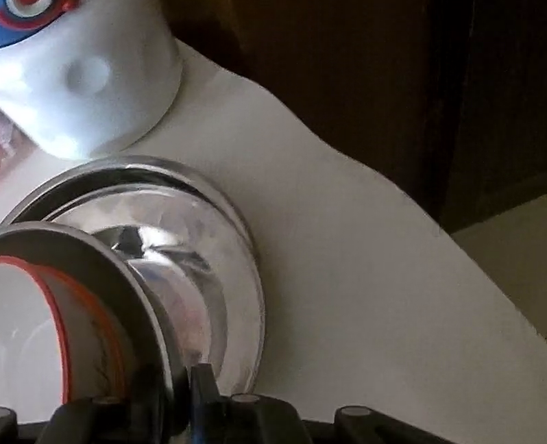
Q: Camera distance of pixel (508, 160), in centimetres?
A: 73.8 cm
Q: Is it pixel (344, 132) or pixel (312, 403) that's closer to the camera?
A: pixel (312, 403)
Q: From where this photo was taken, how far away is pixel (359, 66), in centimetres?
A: 42.4 cm
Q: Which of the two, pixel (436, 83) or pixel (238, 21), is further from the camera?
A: pixel (436, 83)
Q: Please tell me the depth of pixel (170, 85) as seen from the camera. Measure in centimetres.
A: 29.1 cm
